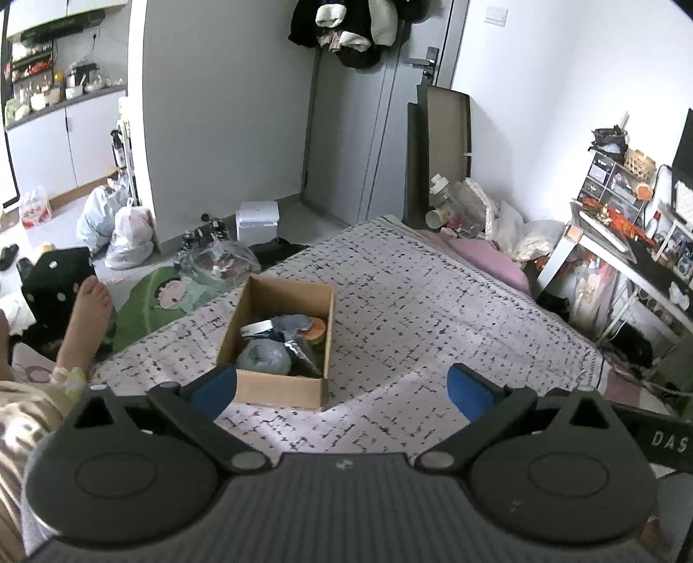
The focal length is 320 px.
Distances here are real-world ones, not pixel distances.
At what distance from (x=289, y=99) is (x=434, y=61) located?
0.764 meters

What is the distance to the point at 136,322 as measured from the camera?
3.460 ft

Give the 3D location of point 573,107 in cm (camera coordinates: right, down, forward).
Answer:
(78.4, -61.7, 74.7)

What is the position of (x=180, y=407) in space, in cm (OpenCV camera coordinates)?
(-4.5, 3.3, 7.6)

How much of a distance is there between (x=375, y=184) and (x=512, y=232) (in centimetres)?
79.3

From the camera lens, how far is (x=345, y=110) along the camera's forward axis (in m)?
1.429

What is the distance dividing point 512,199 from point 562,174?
0.771ft

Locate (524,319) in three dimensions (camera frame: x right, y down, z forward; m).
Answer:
(0.418, 0.069, 0.653)

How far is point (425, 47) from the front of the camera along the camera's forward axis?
1.008m

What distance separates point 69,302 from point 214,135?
3.076 feet

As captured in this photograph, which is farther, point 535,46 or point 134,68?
point 134,68

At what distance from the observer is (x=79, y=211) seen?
62.35 inches

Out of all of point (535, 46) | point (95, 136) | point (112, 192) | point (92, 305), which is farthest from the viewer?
point (95, 136)

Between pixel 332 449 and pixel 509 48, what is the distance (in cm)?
131.3

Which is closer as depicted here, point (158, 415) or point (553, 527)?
point (553, 527)

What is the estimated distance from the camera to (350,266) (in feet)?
2.399

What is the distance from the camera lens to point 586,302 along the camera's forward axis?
85.1 centimetres

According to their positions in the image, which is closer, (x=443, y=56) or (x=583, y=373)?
(x=583, y=373)

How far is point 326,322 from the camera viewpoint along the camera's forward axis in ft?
1.921

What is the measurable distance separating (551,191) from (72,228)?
246.5 centimetres

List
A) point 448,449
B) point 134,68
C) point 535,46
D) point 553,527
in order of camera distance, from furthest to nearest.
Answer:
1. point 134,68
2. point 535,46
3. point 448,449
4. point 553,527

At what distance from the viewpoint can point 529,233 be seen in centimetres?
86.3

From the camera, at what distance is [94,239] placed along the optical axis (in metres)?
1.223
